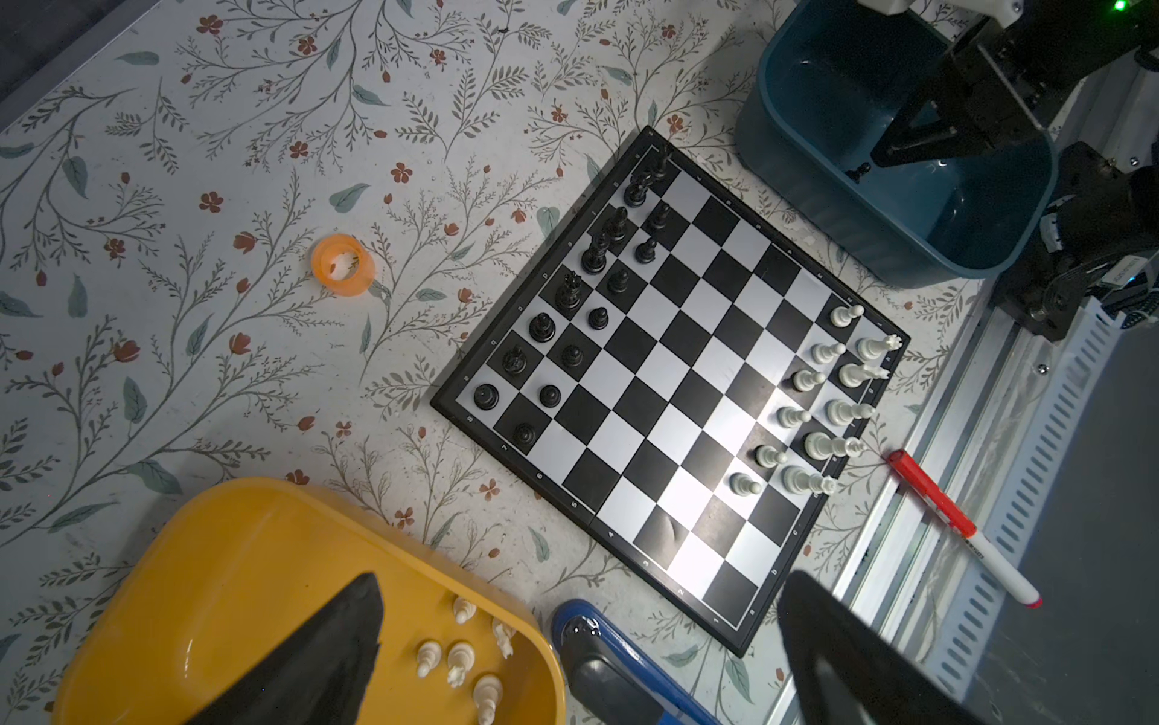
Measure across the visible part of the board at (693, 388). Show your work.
Physical size ≈ 27.8 cm
Edges: (582, 527), (804, 253)
Apparent size = √((804 - 582)² + (527 - 253)²) = 353 px
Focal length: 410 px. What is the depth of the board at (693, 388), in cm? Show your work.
Distance from the camera = focal length · physical size / apparent size = 410 · 27.8 / 353 = 32.3 cm
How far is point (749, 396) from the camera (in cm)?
32.1
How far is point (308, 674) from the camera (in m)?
0.07
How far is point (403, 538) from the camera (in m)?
0.27
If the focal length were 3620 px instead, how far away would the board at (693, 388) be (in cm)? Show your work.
Distance from the camera = focal length · physical size / apparent size = 3620 · 27.8 / 353 = 285.1 cm
